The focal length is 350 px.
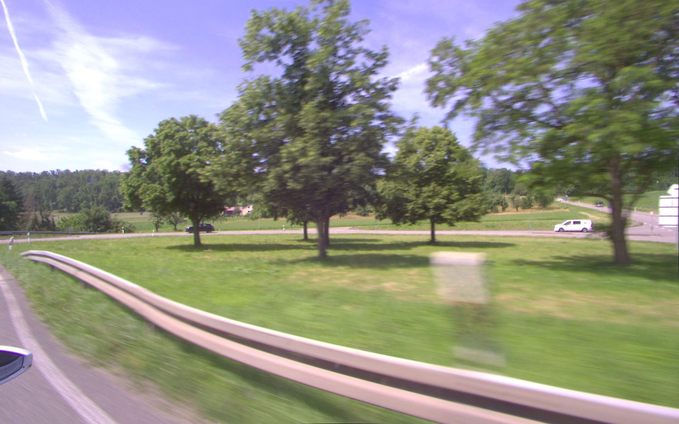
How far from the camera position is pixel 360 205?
94.0ft

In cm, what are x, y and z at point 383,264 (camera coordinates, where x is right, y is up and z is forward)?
(206, -211, 1642)

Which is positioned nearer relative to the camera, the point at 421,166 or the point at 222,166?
the point at 222,166

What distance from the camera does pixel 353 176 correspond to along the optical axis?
14.3 m

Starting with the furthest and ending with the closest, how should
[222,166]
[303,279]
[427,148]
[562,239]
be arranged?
[562,239], [427,148], [222,166], [303,279]

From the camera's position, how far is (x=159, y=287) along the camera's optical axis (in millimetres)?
7361

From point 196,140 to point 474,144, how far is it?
24.6 m

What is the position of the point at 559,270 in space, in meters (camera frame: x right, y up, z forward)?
(9.56, -2.17, 15.07)

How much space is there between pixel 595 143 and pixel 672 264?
13.2 metres

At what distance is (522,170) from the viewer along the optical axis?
2096cm

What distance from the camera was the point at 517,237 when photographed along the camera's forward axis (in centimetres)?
4995

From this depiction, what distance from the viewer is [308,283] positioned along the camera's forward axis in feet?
35.0

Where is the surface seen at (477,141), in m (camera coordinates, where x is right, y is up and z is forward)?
(5.94, 3.19, 15.01)

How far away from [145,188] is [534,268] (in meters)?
24.6

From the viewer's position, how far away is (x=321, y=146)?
1545cm

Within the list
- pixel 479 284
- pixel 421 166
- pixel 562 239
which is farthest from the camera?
pixel 562 239

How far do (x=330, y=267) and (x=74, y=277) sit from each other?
31.0 feet

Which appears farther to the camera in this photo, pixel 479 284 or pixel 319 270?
pixel 319 270

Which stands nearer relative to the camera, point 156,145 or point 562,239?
point 156,145

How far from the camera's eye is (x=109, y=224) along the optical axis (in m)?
65.3

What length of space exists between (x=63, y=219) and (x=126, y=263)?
227 ft

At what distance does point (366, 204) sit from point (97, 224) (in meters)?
59.0

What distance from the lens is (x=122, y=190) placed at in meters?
26.8
